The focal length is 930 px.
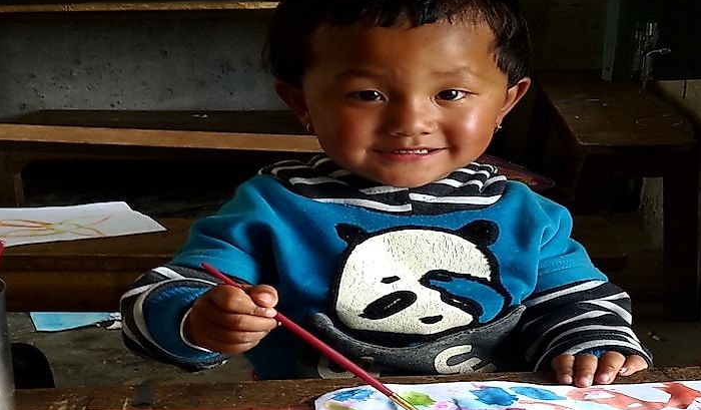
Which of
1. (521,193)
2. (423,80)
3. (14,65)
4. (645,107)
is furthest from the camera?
(14,65)

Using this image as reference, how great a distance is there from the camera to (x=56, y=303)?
1263mm

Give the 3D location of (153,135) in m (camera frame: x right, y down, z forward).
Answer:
(-0.52, -0.18, 2.47)

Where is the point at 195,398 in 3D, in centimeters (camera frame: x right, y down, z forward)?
(-11, 13, 63)

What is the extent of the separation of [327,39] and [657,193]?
212 centimetres

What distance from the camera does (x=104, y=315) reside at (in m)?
2.29

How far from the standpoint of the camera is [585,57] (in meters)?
3.24

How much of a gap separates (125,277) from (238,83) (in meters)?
2.19

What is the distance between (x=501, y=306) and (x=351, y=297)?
0.14 m

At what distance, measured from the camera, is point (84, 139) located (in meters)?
2.39

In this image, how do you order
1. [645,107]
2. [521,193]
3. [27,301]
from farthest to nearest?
[645,107]
[27,301]
[521,193]

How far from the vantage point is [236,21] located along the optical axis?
10.8 ft

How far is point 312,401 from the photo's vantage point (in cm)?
63

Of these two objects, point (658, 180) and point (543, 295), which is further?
point (658, 180)

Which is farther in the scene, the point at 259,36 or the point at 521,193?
the point at 259,36

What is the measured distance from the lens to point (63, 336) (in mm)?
2184

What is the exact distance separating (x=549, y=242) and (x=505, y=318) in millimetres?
84

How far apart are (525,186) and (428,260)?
0.13m

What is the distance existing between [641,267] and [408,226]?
184cm

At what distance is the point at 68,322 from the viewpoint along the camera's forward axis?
7.39 ft

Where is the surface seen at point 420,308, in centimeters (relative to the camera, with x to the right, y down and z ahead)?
(6, 9, 80)

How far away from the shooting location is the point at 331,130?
0.77 meters

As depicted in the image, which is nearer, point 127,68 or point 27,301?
point 27,301
